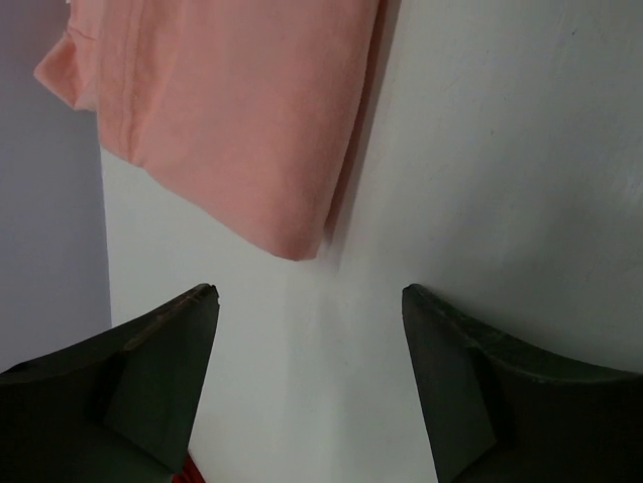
- the spot at pixel 238,211 depth (from camera) (centimeters): 17.2
- estimated depth of the spot at pixel 458,259 (centimeters): 13.1
- distance camera to the spot at pixel 553,31 (centimeters): 10.2
- the spot at pixel 396,108 observed depth (centimeters): 14.1
- the spot at pixel 150,384 vs the spot at pixel 246,371 nearer camera: spot at pixel 150,384
- depth of the spot at pixel 612,276 (centimeters): 9.9
- distance the spot at pixel 246,371 to the spot at pixel 150,384 (centimeters): 16.8
